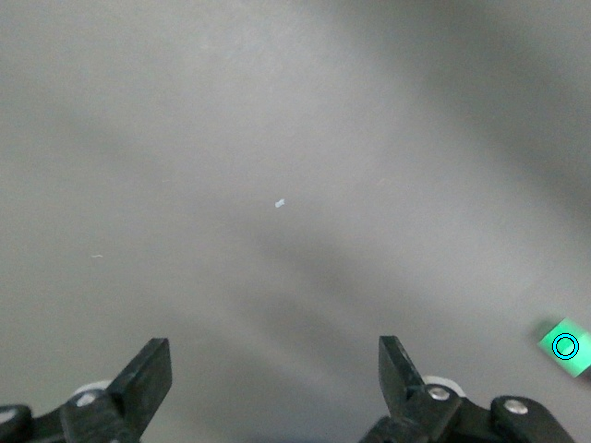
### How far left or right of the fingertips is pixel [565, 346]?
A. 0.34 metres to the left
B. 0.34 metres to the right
B

